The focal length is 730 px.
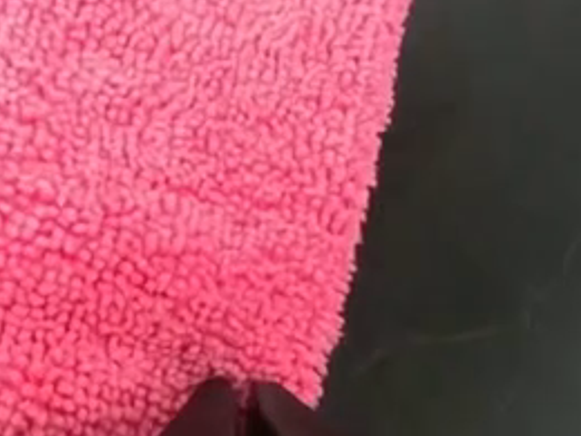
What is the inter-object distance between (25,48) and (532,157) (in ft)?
0.313

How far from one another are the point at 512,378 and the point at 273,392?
0.171 feet

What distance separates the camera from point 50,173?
0.100 metres

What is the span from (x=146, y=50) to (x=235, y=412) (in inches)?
2.26

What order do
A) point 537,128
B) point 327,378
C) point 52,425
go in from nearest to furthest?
point 52,425
point 327,378
point 537,128

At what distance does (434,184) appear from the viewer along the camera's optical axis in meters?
0.137

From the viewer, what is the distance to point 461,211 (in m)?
0.137

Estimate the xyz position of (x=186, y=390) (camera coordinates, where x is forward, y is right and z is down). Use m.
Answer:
(0.102, -0.015, 0.025)

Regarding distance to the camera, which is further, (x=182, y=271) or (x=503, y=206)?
(x=503, y=206)

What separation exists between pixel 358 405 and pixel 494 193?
0.049 meters

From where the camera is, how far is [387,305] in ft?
0.414

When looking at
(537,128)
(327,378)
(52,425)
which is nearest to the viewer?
(52,425)

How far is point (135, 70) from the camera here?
111mm

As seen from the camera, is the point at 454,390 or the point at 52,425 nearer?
the point at 52,425

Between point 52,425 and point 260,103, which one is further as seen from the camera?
point 260,103

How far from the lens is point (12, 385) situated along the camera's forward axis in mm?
90

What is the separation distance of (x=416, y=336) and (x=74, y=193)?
2.46 inches

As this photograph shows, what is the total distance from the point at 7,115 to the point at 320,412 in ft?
0.217

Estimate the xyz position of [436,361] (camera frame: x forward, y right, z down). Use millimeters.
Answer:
(127, 24, 25)

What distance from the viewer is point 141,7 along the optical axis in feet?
0.376

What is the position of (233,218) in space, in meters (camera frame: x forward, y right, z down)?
(0.112, -0.009, 0.000)

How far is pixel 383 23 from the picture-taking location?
13.8 centimetres

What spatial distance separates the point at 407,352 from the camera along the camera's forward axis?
0.125 meters
